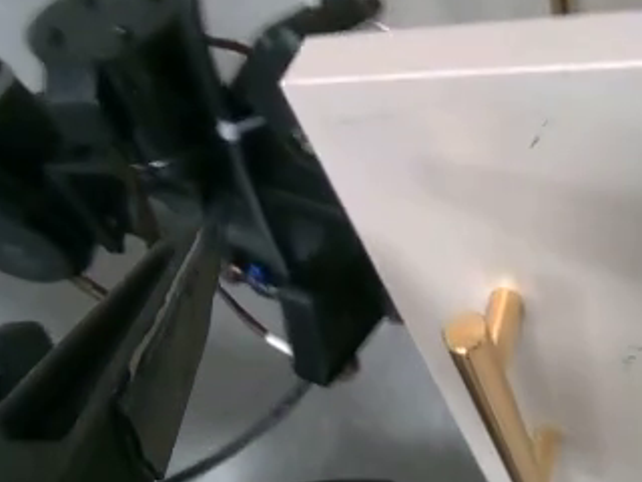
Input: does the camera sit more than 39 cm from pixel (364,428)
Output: yep
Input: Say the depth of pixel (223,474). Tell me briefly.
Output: 98.9 cm.
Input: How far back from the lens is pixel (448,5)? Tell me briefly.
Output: Roughly 43.2 cm from the viewpoint.
